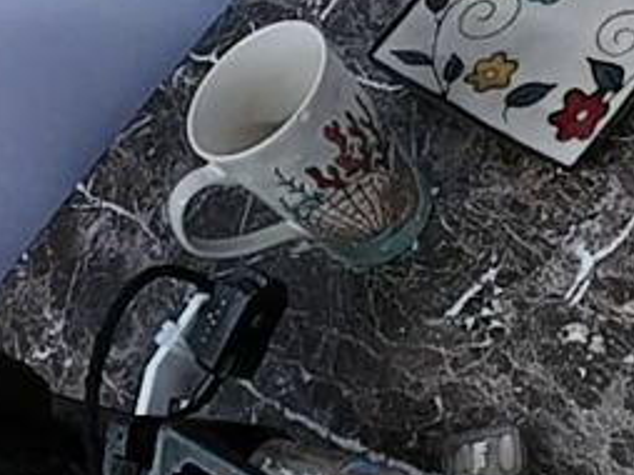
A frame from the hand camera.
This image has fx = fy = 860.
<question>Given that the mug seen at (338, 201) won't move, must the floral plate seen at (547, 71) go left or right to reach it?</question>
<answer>Left</answer>
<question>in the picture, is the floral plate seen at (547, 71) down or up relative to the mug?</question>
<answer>Up</answer>
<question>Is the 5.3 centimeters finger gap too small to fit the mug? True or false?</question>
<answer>True</answer>
